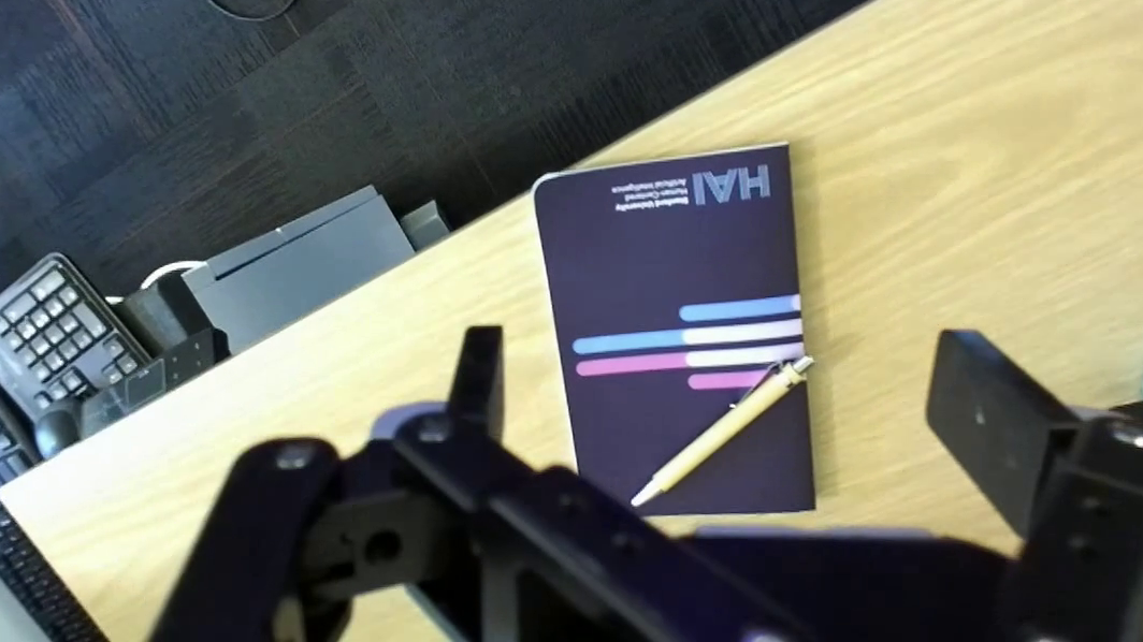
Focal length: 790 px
Query: depth from camera for the pen at (x=722, y=432)
Options: 1.49 metres | 0.67 metres | 1.00 metres | 0.45 metres
Result: 0.45 metres
Query: depth from camera for the notebook at (x=650, y=266)
Options: 0.22 metres | 0.43 metres
Result: 0.43 metres
Query: Planning a pinch grasp: is the notebook at (x=650, y=266) narrower than the 0.07 metres finger gap?
Options: Yes | No
Result: No
